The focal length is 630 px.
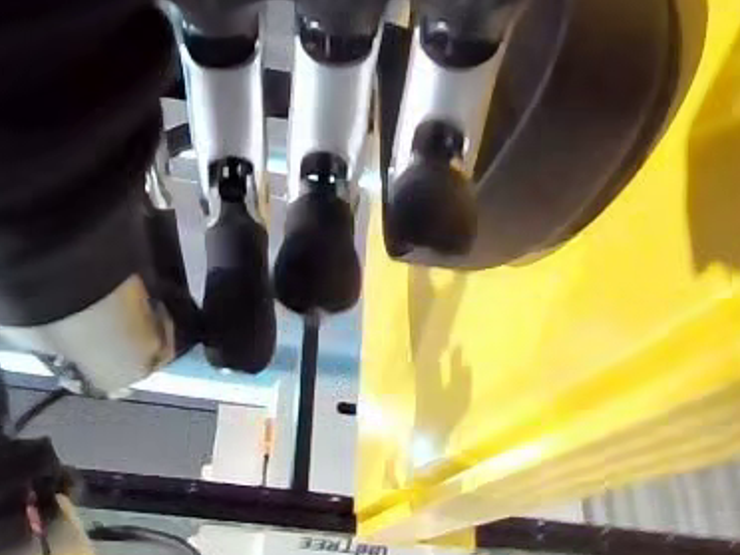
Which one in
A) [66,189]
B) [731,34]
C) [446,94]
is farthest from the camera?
[731,34]

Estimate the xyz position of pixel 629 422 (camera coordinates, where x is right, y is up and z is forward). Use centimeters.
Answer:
(6.1, -3.5, 16.3)

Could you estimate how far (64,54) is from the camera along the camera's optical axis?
0.060 meters

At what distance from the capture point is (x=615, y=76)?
176mm

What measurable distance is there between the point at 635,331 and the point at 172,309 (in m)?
0.116

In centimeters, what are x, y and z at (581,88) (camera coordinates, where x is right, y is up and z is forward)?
(5.4, 4.9, 17.7)

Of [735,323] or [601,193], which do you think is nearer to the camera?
[735,323]

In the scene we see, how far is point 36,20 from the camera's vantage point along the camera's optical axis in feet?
0.176

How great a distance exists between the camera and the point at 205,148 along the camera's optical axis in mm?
149

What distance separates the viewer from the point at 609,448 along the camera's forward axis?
6.96 inches

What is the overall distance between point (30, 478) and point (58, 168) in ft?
0.823

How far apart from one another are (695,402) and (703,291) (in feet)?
0.084

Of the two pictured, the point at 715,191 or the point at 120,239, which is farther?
the point at 715,191

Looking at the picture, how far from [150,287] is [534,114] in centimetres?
11.5

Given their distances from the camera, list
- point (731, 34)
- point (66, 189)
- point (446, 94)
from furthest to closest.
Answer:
point (731, 34) > point (446, 94) > point (66, 189)

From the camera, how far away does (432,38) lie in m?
0.111

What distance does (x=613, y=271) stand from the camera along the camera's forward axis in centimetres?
19.3

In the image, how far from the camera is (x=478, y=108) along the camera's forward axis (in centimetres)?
13.7

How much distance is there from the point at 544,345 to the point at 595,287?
2.8 cm

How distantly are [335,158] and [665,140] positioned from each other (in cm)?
9.4

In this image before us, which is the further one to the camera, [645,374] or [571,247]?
[571,247]

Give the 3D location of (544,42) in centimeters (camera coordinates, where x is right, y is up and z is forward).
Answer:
(4.6, 6.4, 18.4)

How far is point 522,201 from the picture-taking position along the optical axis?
0.692 feet
